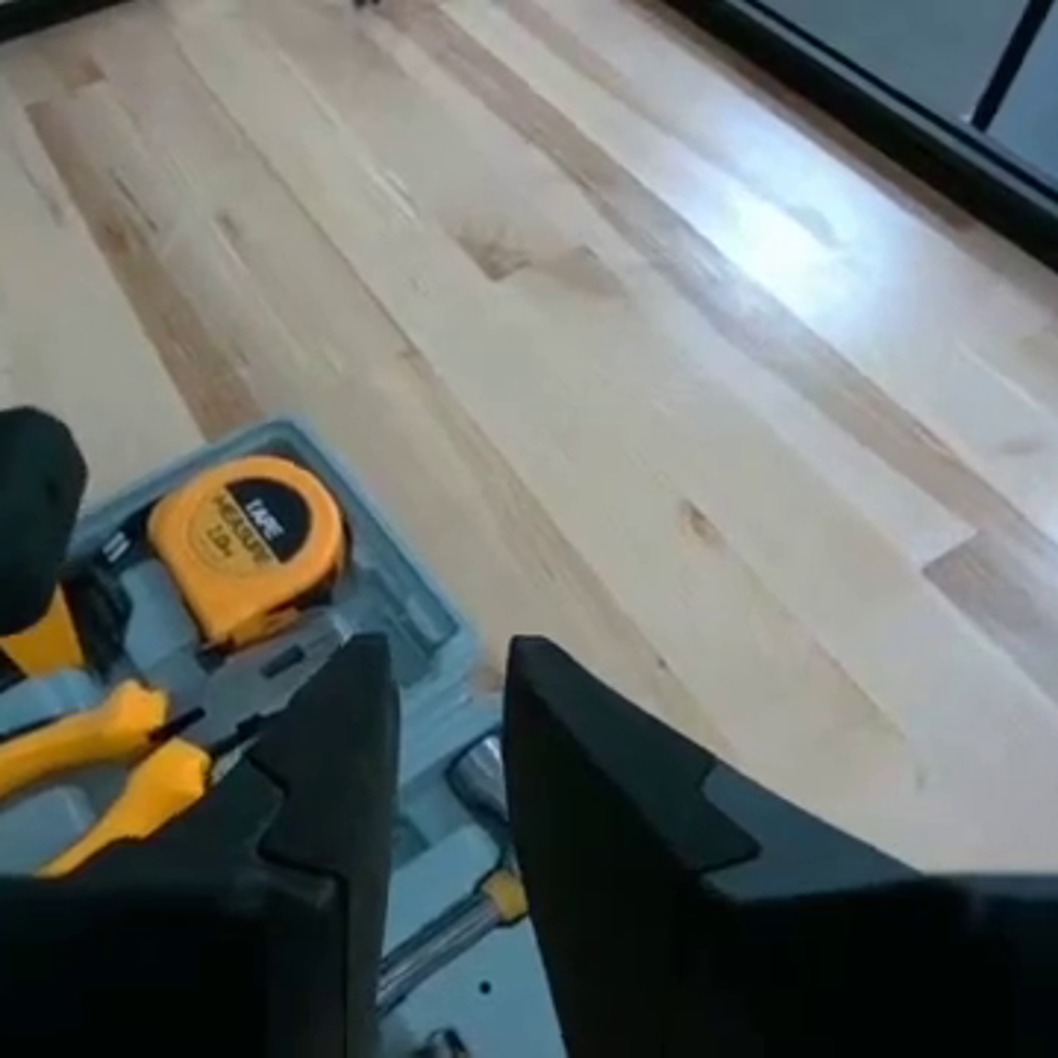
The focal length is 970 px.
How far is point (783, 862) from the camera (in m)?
0.06
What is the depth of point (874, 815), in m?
0.27
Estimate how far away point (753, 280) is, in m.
0.40
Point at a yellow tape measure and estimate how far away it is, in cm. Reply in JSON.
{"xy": [248, 524], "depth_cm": 31.1}
